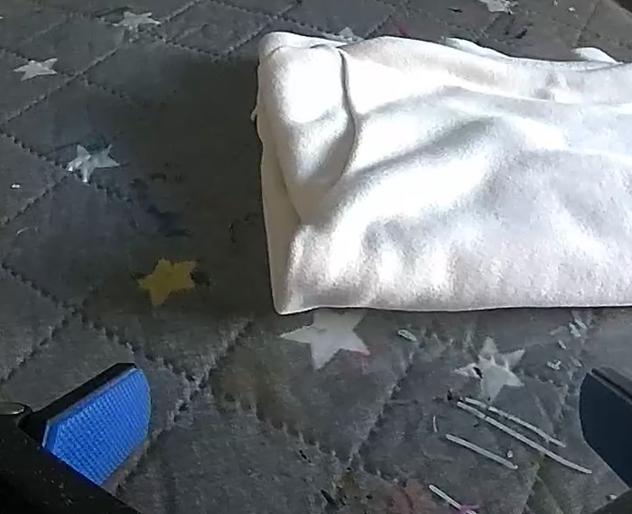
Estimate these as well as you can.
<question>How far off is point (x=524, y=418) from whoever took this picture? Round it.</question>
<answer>Somewhere near 0.21 metres.</answer>
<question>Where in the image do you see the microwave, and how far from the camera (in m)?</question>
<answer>I don't see a microwave.</answer>
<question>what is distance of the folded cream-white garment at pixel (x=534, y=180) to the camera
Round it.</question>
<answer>Roughly 0.25 metres from the viewpoint.</answer>
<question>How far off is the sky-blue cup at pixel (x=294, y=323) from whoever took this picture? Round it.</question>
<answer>There isn't a sky-blue cup in this view.</answer>
